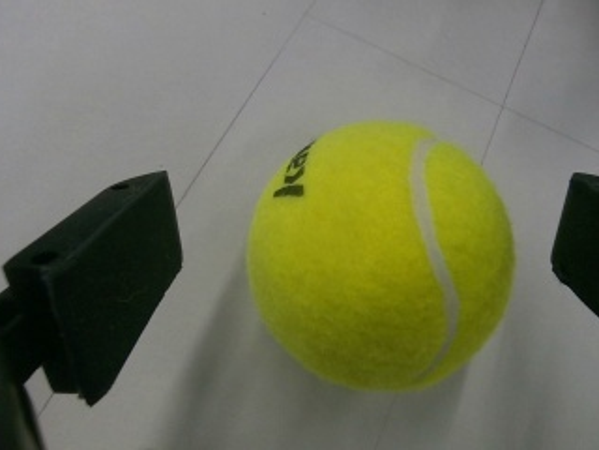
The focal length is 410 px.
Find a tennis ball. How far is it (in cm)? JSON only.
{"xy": [380, 252], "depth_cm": 7.6}
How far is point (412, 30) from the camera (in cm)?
17.9
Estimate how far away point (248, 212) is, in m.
0.141
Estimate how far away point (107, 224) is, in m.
0.068
